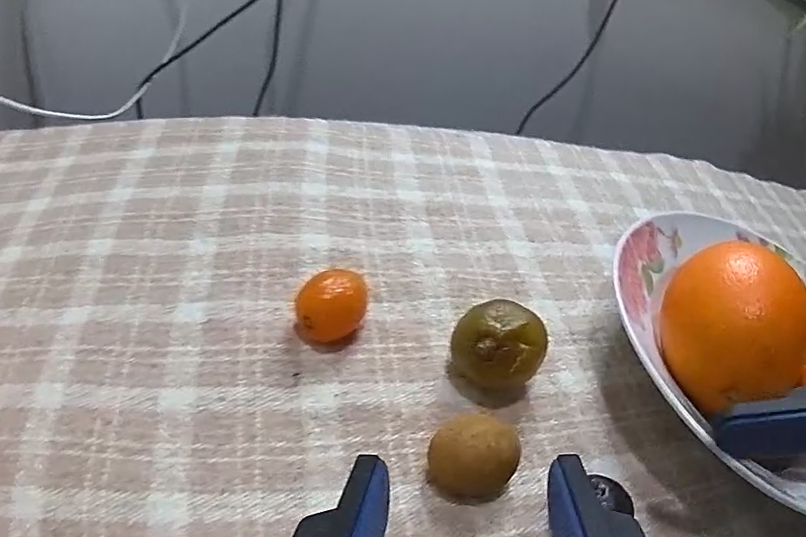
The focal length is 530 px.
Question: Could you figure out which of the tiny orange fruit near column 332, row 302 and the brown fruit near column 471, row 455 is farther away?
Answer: tiny orange fruit

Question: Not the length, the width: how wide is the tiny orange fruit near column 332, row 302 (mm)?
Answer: 26

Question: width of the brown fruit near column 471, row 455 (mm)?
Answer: 28

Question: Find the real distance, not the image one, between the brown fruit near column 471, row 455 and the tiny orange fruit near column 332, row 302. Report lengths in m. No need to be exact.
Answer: 0.07

